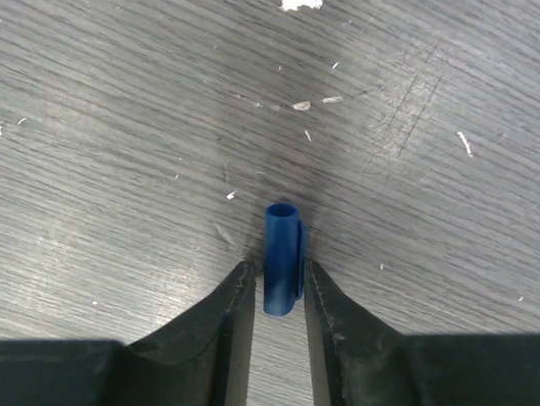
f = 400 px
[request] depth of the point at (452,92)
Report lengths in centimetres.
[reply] approximately 11cm
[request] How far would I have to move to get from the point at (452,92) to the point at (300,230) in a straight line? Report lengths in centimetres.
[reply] approximately 6cm
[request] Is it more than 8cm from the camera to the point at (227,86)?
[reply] yep
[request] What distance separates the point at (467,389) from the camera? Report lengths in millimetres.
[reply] approximately 30mm
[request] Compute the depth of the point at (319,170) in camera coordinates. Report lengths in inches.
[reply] approximately 5in
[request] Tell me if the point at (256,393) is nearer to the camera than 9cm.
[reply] nope
